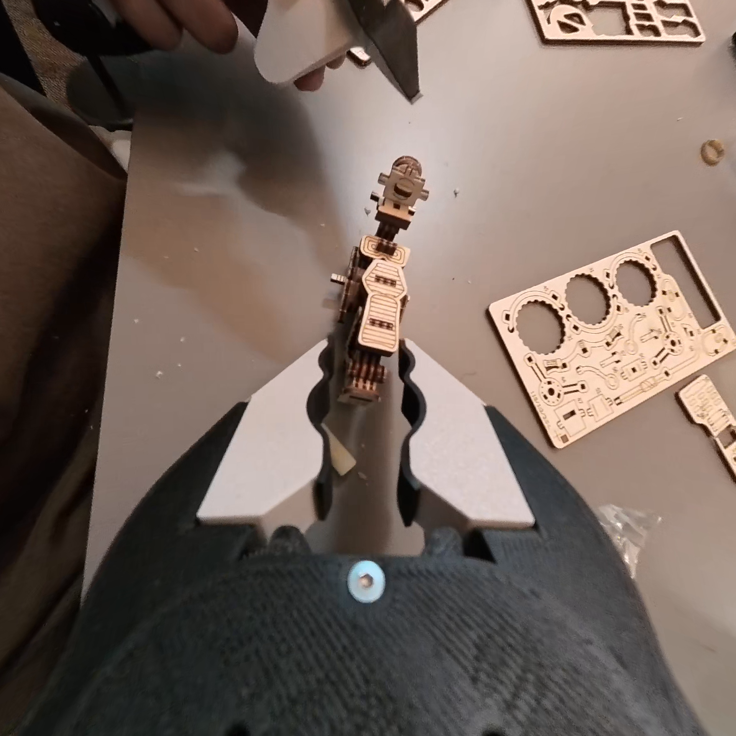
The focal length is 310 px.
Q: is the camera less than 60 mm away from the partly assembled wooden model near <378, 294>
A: No.
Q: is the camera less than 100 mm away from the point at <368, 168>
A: No.
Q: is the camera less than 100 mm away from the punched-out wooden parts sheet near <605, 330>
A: No.
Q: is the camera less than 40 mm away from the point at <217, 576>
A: No.
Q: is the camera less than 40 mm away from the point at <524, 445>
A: No.
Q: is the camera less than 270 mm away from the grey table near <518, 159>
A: Yes.
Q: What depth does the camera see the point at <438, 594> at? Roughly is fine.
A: Approximately 48 mm.
